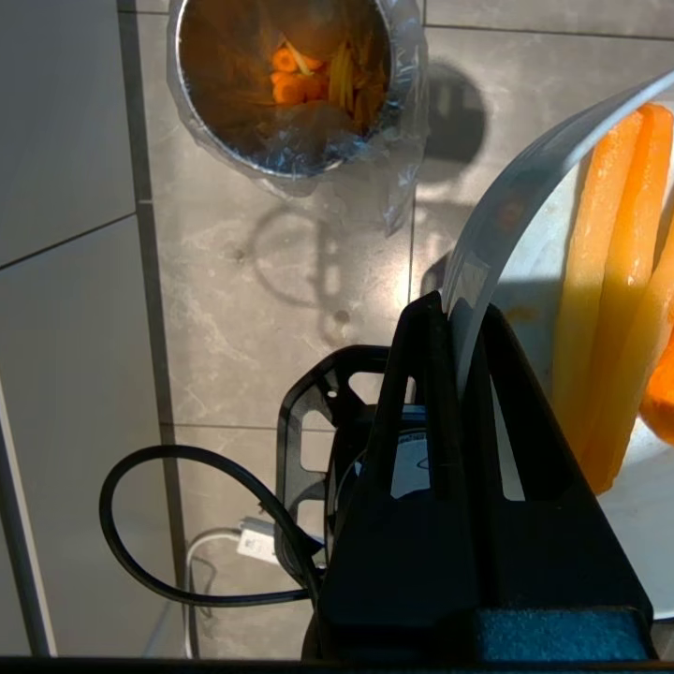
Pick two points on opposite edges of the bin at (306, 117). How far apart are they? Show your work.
Real size ≈ 22.4 cm
Opposite edges: (180, 117), (427, 117)
Size in pixels = 427 − 180 = 247 px
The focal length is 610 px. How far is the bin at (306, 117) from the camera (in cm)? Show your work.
Distance = focal length × real size ÷ size in pixels = 610 × 22.4 ÷ 247 = 55.3 cm
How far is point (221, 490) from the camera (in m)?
1.044
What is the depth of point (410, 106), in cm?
55.2
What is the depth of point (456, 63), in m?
0.785
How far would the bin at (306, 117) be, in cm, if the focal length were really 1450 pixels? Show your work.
Distance = focal length × real size ÷ size in pixels = 1450 × 22.4 ÷ 247 = 131.5 cm
